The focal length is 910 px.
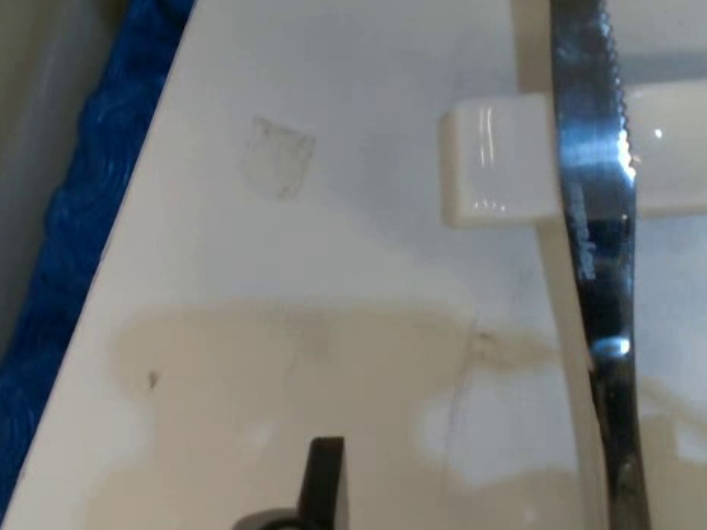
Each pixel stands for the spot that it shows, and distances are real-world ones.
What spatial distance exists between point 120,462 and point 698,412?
156mm

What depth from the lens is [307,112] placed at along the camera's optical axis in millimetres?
255

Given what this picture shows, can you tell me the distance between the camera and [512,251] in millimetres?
243

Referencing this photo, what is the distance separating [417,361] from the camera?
24.4cm

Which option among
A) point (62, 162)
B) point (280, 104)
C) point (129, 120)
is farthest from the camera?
point (62, 162)

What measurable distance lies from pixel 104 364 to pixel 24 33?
1.149 ft

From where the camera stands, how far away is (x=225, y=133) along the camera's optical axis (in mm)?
258

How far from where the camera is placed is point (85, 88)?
575 millimetres

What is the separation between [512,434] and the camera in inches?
9.40

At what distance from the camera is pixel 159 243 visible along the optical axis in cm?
25.8

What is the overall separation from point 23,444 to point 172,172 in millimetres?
271

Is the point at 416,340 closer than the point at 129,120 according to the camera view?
Yes

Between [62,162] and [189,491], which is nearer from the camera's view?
[189,491]

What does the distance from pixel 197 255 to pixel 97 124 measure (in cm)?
24.7

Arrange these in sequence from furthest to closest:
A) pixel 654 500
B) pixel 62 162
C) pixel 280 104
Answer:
1. pixel 62 162
2. pixel 280 104
3. pixel 654 500

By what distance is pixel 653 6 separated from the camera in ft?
0.799

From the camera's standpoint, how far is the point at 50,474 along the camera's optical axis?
10.15 inches

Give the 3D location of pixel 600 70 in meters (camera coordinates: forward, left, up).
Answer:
(0.226, -0.061, 0.048)

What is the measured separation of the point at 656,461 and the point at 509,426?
0.038 m

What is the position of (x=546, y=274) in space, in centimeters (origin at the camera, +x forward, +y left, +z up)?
(24.1, -5.1, -0.2)

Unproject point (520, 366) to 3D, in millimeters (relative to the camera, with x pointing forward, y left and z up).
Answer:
(240, -44, -27)

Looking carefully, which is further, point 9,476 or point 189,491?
point 9,476

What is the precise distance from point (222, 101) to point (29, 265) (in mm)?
344
